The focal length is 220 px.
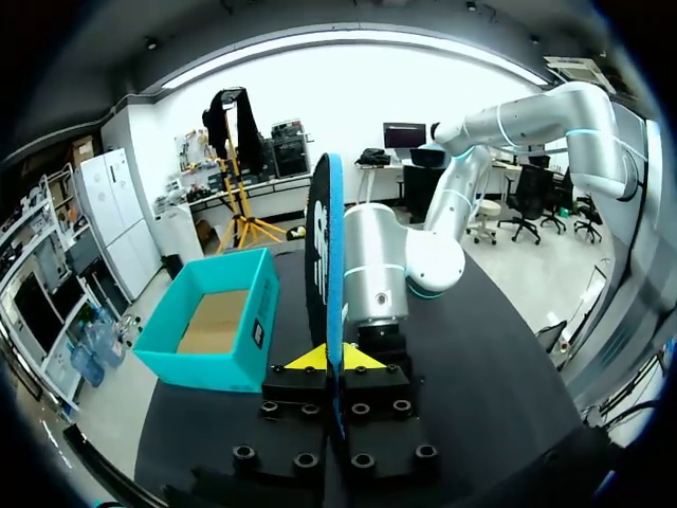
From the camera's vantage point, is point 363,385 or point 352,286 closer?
point 363,385

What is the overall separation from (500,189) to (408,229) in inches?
163.07

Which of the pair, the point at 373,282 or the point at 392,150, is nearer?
the point at 373,282

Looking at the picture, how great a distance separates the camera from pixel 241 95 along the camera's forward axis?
1545mm

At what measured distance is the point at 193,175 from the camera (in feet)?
8.402

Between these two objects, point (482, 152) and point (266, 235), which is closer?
point (482, 152)

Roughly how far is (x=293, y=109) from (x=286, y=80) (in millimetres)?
445

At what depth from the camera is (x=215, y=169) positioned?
2.587 meters

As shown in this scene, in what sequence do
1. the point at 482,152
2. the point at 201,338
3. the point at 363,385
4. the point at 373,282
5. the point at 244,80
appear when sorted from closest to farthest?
the point at 363,385
the point at 373,282
the point at 482,152
the point at 201,338
the point at 244,80

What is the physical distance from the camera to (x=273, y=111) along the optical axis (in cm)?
232.7

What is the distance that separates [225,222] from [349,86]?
2.571m

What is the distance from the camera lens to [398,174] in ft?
9.395

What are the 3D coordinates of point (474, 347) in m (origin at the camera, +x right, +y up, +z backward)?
(0.311, -0.199, -0.407)

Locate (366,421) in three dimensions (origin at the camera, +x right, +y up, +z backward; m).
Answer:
(0.010, -0.055, -0.061)

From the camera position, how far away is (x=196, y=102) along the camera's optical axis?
6.863ft

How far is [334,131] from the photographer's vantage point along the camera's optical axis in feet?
8.318

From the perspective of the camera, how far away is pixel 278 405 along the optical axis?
69 millimetres

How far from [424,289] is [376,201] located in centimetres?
286.4

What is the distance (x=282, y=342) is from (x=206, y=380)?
0.208 metres

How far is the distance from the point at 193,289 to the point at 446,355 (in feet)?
2.468

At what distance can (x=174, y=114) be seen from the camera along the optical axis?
2.103 meters

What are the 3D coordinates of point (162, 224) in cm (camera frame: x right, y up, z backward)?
(-226.5, 44.8, -223.8)

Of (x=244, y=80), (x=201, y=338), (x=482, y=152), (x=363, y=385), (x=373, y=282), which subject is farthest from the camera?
(x=244, y=80)
